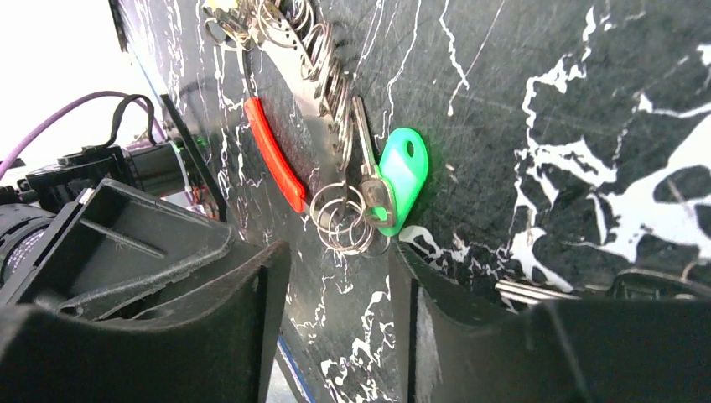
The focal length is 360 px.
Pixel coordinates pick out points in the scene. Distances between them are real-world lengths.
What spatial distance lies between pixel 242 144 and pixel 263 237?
0.078 meters

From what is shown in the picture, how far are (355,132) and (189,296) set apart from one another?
89mm

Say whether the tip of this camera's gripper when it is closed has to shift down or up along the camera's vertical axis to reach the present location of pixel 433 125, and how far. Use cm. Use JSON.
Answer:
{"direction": "up", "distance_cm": 4.3}

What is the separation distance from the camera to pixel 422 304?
0.269 feet

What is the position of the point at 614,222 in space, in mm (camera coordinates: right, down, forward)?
(59, 4, 82)

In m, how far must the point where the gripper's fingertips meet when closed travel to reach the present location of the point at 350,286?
0.059

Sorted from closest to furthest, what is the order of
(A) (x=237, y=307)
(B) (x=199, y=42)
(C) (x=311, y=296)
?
(A) (x=237, y=307)
(C) (x=311, y=296)
(B) (x=199, y=42)

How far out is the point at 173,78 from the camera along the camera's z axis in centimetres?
39.0

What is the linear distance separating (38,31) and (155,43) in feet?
0.836

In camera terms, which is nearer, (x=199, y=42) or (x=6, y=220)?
(x=6, y=220)

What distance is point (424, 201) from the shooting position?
0.428 feet

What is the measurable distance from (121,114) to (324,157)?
13.76 inches

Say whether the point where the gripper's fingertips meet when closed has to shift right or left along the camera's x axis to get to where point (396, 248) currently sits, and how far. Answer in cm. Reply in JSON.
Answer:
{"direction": "right", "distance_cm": 2.2}

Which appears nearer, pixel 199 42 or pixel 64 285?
pixel 64 285

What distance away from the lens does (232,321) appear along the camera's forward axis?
0.080 meters

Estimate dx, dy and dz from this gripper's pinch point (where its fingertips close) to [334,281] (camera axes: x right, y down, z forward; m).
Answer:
(-0.005, 0.028, 0.068)

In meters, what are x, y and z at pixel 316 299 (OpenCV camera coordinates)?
(-0.027, 0.064, 0.249)

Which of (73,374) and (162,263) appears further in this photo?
(162,263)

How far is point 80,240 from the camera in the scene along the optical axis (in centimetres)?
17.5

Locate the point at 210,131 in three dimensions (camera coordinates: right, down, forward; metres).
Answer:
(-0.135, -0.068, 0.336)

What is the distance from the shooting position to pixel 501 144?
99mm

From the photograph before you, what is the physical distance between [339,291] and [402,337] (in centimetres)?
10.3

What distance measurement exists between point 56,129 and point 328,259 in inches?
26.12

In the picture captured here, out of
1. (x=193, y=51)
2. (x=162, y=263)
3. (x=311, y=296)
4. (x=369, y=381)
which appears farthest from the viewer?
(x=193, y=51)

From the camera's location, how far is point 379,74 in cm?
12.9

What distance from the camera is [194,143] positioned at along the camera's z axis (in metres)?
0.420

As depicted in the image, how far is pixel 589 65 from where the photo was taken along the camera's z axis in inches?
3.00
